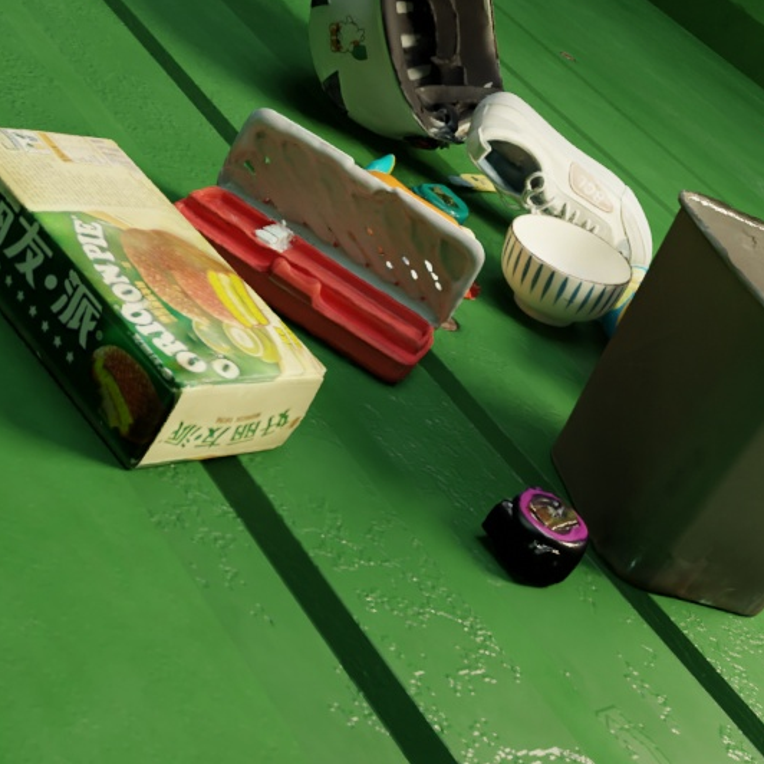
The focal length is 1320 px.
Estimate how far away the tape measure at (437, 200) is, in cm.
122.9
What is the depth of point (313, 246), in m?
0.88
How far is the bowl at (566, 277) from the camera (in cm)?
116.2
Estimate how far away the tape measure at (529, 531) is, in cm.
80.6
